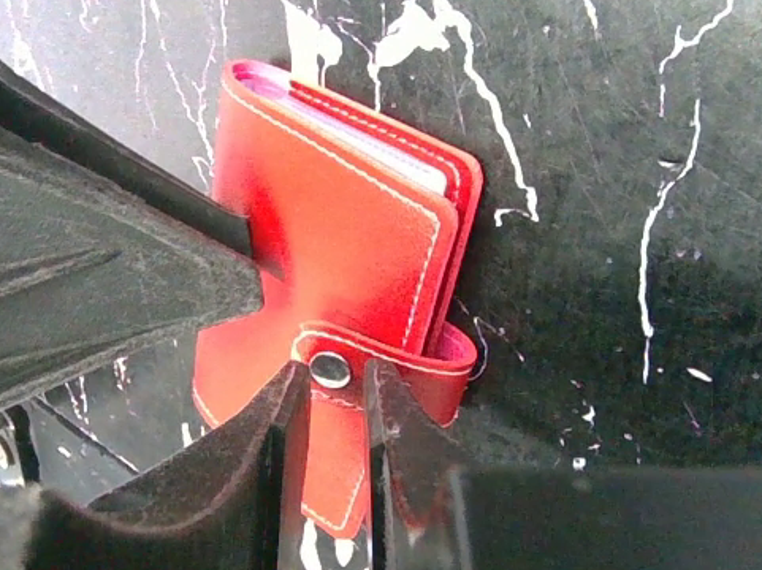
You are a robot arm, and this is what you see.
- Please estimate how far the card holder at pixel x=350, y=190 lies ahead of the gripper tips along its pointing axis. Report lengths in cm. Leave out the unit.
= 3.0
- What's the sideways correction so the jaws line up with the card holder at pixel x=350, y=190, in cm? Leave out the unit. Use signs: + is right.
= 0.4
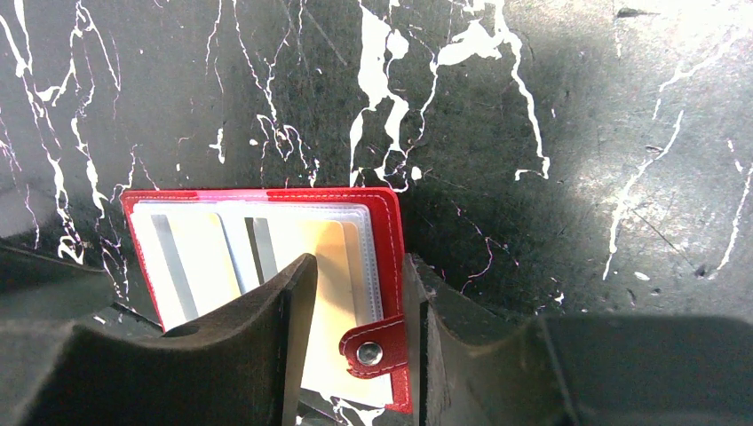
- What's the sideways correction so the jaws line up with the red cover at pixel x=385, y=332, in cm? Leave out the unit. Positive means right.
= 1.1
